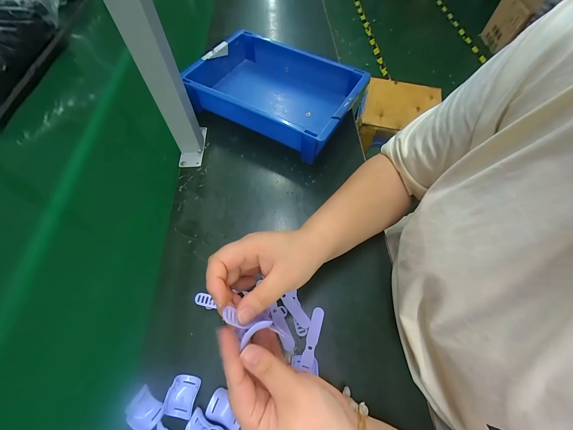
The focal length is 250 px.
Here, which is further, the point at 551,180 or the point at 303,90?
the point at 303,90

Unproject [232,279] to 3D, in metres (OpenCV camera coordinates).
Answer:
(-0.050, 0.061, 0.232)

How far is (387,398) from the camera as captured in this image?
287mm

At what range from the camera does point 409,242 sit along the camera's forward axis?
28.6 centimetres

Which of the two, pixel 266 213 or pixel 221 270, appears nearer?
pixel 221 270

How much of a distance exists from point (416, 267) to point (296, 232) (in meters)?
0.130

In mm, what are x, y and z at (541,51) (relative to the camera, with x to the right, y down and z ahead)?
(190, -122, 184)

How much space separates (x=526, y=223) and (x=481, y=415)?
0.155 meters

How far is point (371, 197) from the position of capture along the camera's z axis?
0.329 meters

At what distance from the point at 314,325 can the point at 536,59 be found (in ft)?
1.064

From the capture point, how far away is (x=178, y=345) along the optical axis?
298 millimetres

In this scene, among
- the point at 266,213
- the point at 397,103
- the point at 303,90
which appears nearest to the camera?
the point at 266,213

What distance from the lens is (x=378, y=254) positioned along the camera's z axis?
371 mm

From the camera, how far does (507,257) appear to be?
193 millimetres

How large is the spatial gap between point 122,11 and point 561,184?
42.9 centimetres

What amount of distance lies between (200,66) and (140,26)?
223 millimetres

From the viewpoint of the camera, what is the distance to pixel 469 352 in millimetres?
206

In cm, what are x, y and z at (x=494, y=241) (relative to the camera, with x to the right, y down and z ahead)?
(16.8, 2.1, 19.9)

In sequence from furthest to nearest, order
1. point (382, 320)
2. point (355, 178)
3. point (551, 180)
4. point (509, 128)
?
point (355, 178) → point (382, 320) → point (509, 128) → point (551, 180)

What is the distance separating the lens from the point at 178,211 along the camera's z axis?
39.5 centimetres

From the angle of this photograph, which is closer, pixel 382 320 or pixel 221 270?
pixel 221 270

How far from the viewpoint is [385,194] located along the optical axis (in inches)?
13.10
